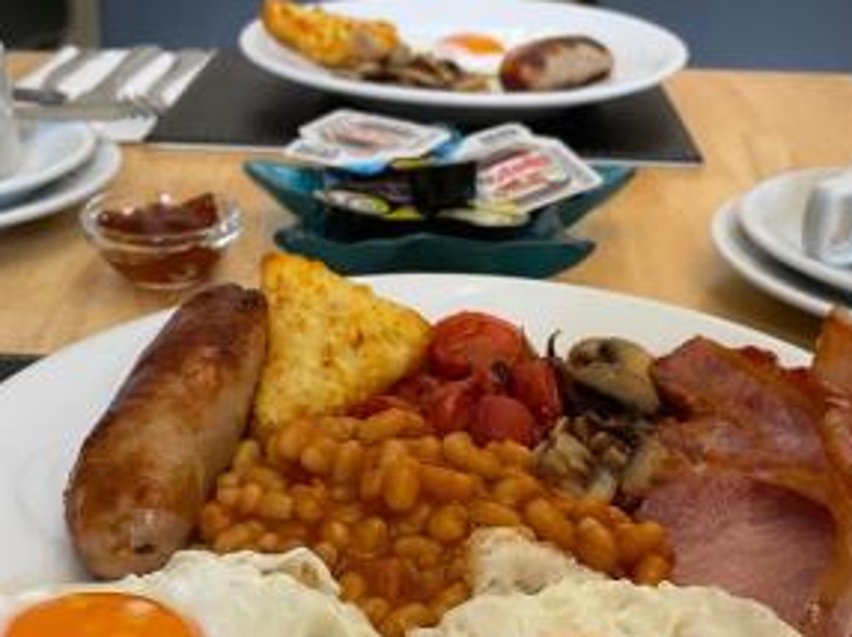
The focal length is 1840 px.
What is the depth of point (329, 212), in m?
0.688
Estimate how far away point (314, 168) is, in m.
0.710
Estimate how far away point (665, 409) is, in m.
0.566
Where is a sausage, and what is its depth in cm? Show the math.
Pixel: (168, 433)
Opposite edges: (93, 573), (245, 290)
Size in the image = sqrt((245 - 93)**2 + (573 - 290)**2) = 321 px
Actual size ~ 9.2 cm
Depth = focal length * actual size / size in the image = 1840 * 9.2 / 321 = 52.7 cm
